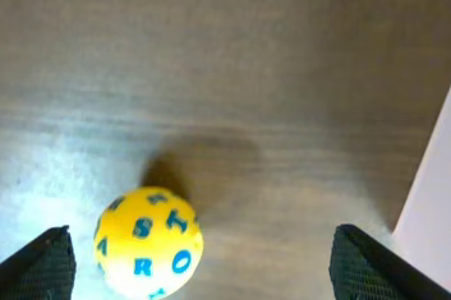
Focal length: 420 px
Is the breadth of the yellow lettered ball smaller than 0.13 m?
A) No B) Yes
B
What depth would a depth sensor at the camera report for the yellow lettered ball?
A) 0.830 m B) 0.226 m C) 0.538 m D) 0.349 m
B
